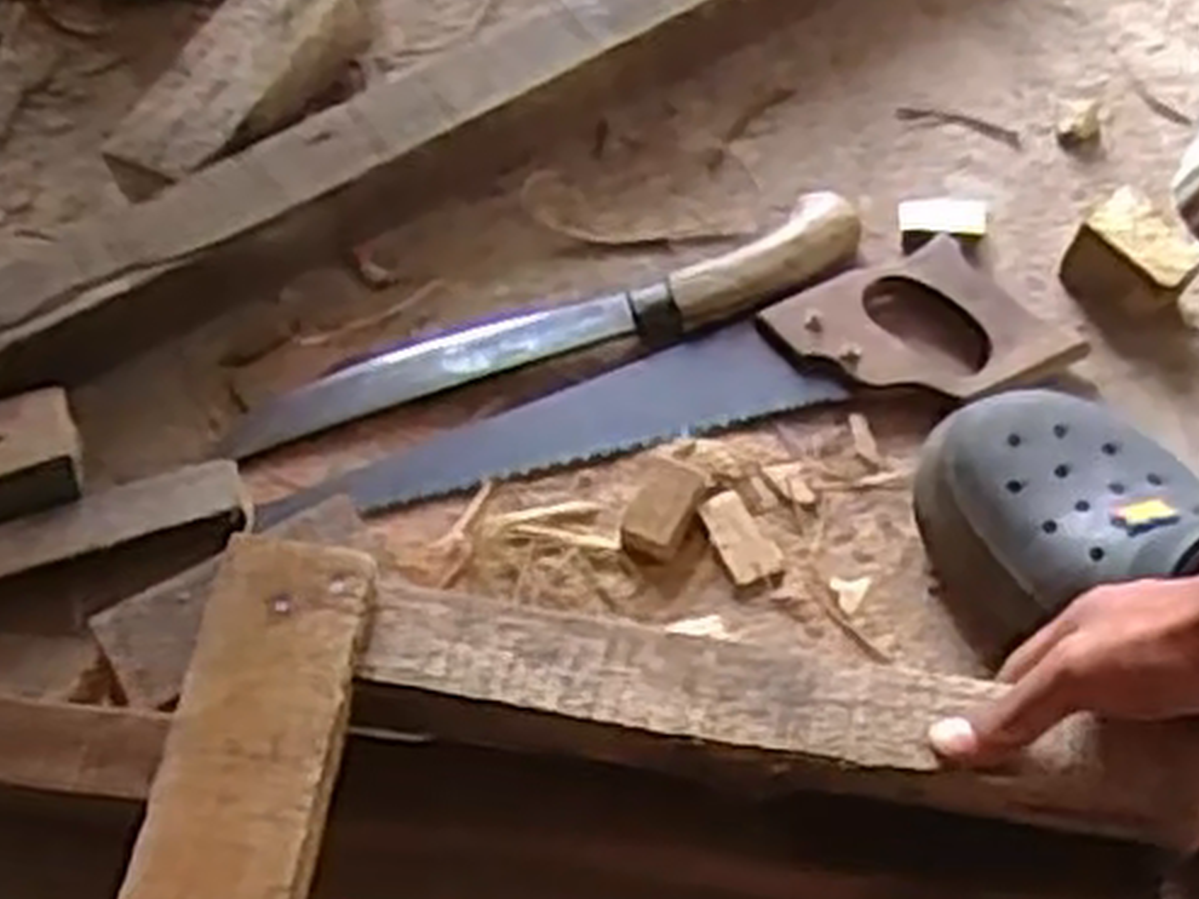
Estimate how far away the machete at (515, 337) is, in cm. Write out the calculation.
Opposite edges: (233, 456), (860, 225)
Actual span ~ 34.8 cm
Span in the image = sqrt((860 - 233)**2 + (456 - 225)**2) = 668 px
Focal length ~ 1580 px
Depth = focal length * actual span / span in the image = 1580 * 34.8 / 668 = 82.3 cm
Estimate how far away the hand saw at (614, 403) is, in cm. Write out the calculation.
Opposite edges: (253, 521), (1016, 299)
Actual span ~ 40.5 cm
Span in the image = sqrt((1016 - 253)**2 + (521 - 299)**2) = 795 px
Depth = focal length * actual span / span in the image = 1580 * 40.5 / 795 = 80.5 cm
